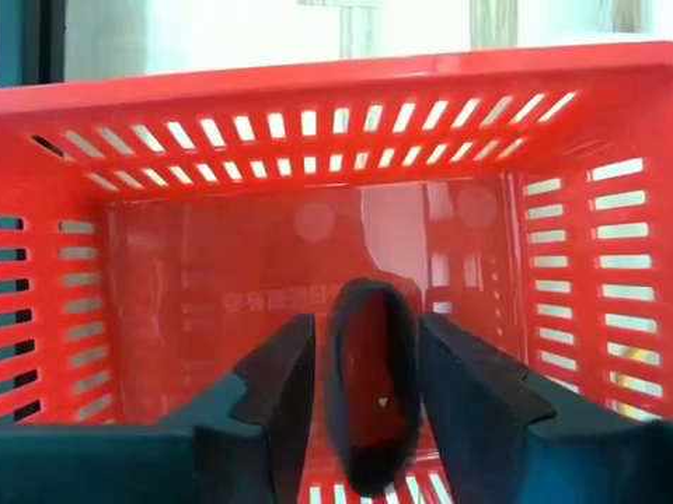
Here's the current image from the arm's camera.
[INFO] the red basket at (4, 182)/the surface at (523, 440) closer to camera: the surface at (523, 440)
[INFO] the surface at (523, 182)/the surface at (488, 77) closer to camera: the surface at (488, 77)
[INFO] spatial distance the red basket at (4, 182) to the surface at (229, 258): 57 mm
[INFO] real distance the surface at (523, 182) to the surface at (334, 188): 55 mm
